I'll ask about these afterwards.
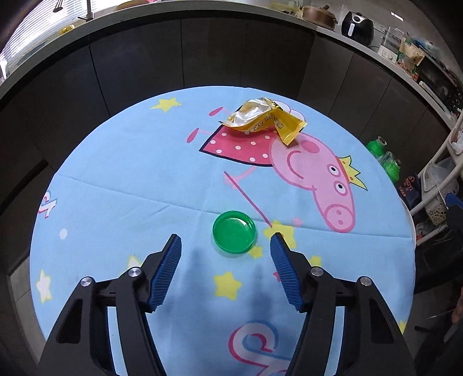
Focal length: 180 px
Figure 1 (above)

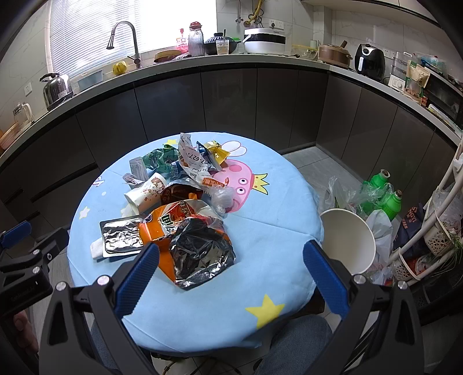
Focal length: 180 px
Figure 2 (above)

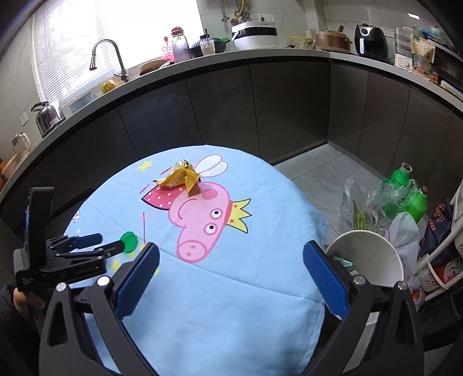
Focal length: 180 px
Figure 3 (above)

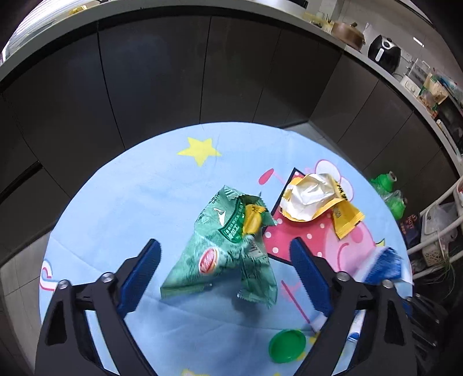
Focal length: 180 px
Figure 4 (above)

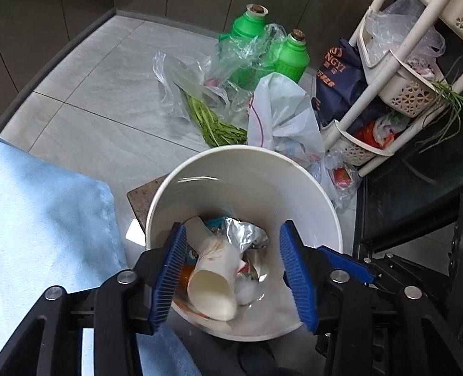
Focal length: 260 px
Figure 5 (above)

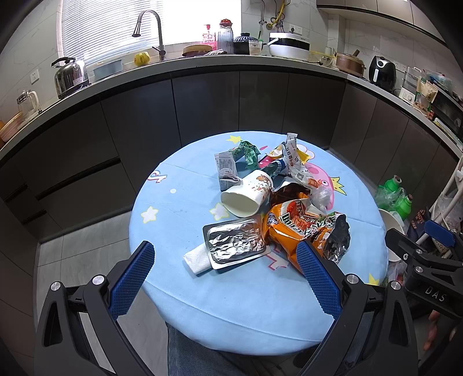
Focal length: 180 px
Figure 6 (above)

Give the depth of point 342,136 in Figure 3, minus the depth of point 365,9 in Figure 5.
44.7 centimetres
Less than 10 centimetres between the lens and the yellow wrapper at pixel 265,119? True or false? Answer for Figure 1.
false
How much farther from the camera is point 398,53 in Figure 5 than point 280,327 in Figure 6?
23.2 centimetres
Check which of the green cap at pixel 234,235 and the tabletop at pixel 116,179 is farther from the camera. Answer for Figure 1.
the tabletop
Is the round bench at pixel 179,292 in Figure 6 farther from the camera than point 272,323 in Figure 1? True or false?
true
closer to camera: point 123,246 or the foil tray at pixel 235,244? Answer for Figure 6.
the foil tray at pixel 235,244
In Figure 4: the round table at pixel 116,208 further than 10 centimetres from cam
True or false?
true
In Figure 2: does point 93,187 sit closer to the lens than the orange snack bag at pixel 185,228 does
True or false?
false
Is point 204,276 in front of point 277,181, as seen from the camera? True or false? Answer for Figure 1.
true
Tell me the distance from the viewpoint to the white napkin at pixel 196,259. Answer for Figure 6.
about 24.4 centimetres
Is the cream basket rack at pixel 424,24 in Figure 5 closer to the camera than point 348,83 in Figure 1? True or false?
true
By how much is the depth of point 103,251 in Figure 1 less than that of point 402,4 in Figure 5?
34.2 centimetres
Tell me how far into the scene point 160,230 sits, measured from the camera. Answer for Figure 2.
about 25.4 centimetres
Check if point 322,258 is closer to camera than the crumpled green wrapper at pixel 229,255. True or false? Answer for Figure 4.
true
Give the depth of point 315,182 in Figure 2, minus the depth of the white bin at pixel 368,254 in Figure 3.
88.3 centimetres
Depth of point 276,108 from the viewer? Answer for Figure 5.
about 68.2 centimetres
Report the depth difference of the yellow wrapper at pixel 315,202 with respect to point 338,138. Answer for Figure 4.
about -96.2 centimetres
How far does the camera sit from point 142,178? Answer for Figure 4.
about 18.4 centimetres
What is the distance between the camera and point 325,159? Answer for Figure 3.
about 120.6 centimetres
